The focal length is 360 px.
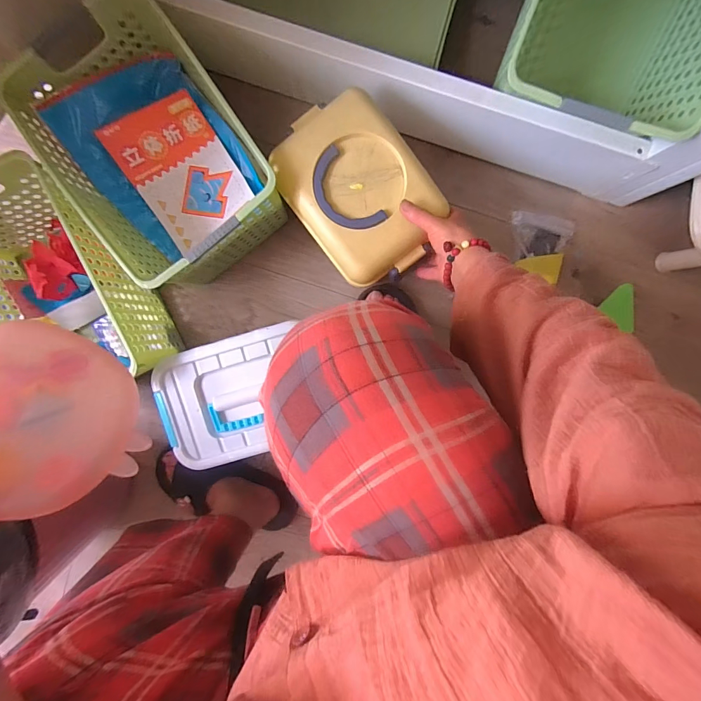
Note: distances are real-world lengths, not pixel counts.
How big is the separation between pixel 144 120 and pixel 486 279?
0.51 m

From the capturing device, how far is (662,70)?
45.3 cm

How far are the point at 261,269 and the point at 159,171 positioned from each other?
0.20 m

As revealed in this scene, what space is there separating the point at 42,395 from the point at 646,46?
78.5 centimetres

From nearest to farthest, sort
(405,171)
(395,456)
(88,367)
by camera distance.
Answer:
(395,456) < (88,367) < (405,171)

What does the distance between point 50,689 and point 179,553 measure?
0.15m

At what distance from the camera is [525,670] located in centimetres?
11.8

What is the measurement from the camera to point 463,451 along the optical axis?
21.6 cm

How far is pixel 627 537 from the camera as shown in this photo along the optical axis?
136 millimetres

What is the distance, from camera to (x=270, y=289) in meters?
0.62

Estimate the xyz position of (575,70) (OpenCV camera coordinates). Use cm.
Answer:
(31.1, -38.7, 50.4)

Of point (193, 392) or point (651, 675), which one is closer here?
point (651, 675)

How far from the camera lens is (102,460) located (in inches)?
11.44

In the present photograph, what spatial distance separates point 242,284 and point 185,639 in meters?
0.47

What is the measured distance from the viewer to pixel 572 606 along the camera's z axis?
0.12m

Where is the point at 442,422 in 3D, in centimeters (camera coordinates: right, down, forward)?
(5.4, 4.2, 21.3)

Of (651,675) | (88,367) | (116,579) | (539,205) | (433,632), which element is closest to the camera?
(651,675)

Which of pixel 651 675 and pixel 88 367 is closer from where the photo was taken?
pixel 651 675

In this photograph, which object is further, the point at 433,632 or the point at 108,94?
the point at 108,94

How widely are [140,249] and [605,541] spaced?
56.7cm

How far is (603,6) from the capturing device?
1.559ft

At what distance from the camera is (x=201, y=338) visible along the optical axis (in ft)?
2.00

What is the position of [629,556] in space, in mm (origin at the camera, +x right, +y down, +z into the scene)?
(97, 71, 128)
